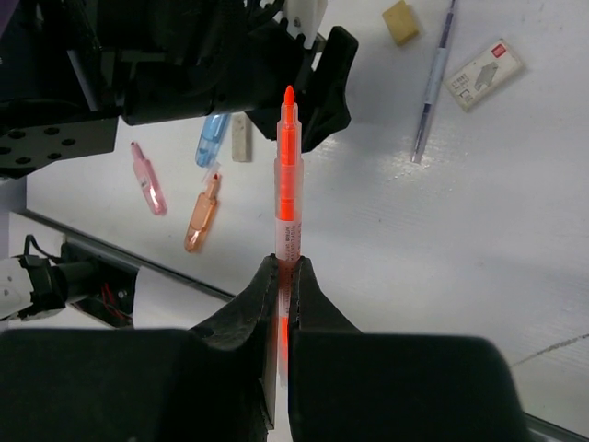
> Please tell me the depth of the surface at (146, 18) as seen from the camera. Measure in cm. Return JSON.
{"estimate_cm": 15.9}
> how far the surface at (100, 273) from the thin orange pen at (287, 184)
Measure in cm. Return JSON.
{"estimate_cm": 56.7}
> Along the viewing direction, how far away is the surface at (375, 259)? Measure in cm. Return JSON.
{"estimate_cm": 36.8}
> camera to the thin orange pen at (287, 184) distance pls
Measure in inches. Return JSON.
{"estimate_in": 4.9}
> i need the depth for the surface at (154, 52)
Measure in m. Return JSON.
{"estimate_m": 0.170}
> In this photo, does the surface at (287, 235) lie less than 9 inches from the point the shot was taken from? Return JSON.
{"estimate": true}
